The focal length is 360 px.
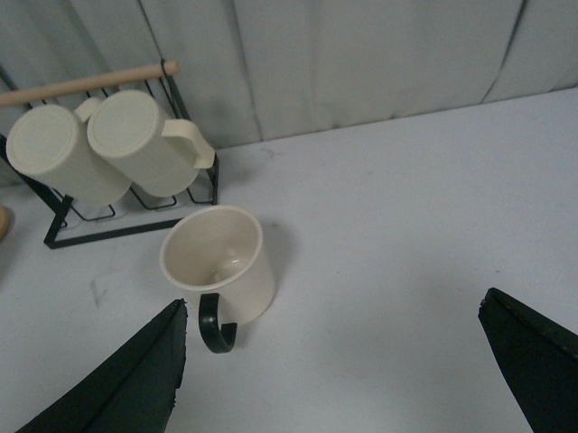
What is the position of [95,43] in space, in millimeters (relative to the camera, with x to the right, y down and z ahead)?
(-217, -198, 398)

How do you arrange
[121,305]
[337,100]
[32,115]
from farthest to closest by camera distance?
[337,100] > [121,305] > [32,115]

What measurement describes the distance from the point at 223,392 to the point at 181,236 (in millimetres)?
148

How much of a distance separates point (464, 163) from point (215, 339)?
0.381m

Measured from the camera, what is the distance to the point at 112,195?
0.407 meters

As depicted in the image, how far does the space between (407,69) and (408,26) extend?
0.194ft

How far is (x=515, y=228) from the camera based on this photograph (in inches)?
15.45

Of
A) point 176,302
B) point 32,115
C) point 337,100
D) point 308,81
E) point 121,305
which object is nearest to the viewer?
point 176,302

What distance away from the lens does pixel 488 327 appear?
0.095 m

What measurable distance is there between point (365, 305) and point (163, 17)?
1.215 ft

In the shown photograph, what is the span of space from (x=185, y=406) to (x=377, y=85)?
447 millimetres

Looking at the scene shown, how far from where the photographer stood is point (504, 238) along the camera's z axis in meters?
0.385

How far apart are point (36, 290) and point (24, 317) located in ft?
0.111

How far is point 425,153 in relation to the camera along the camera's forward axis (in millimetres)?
491

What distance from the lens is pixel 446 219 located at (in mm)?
413

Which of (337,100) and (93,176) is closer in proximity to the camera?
(93,176)

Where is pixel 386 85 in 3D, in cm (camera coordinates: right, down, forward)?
(13.3, -18.7, 49.4)

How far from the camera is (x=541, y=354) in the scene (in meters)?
0.077

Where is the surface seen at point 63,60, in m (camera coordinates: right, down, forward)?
(-0.258, -0.183, 0.406)

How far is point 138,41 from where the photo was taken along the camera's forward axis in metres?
0.399

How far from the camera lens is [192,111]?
0.491 metres

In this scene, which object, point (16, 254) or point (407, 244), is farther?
point (16, 254)

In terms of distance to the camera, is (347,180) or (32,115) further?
(347,180)
